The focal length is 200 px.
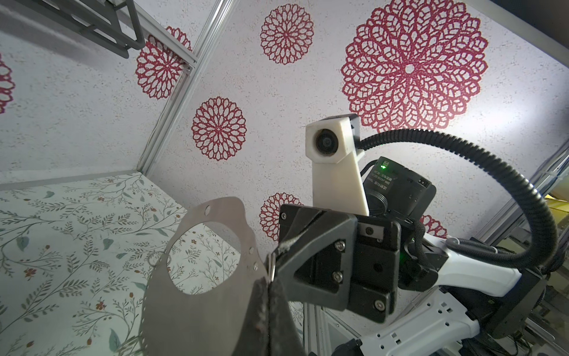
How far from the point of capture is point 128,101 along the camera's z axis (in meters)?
0.58

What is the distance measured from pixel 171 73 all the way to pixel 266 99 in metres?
0.32

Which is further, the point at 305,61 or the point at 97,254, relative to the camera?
the point at 305,61

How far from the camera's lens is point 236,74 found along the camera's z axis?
682 mm

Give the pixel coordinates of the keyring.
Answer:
[152,259]

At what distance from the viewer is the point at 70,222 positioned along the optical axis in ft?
1.36

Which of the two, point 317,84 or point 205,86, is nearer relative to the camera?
point 317,84

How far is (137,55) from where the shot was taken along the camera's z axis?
20.60 inches

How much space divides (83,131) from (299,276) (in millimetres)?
637

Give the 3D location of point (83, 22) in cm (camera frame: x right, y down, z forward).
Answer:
(-29.5, -23.2, 32.0)

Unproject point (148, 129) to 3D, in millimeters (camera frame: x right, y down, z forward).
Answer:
(-418, -155, 702)

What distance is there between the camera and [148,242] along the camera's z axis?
1.609 ft

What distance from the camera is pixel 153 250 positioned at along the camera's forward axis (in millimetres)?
481

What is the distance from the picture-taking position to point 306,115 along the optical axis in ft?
2.14

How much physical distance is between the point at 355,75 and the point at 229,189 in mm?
544

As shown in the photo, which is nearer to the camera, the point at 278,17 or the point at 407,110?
the point at 407,110

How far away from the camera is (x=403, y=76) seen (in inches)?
23.10

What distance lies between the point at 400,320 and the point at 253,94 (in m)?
0.67
